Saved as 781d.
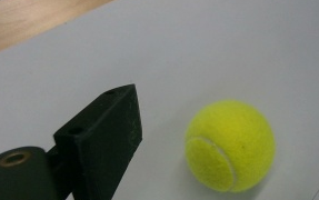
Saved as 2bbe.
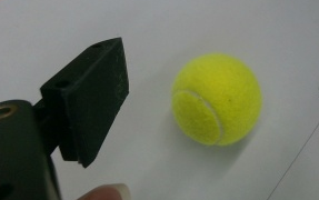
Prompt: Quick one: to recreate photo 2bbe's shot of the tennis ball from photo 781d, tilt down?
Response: yes

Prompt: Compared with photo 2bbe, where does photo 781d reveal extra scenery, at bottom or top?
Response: top

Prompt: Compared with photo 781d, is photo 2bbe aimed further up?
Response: no

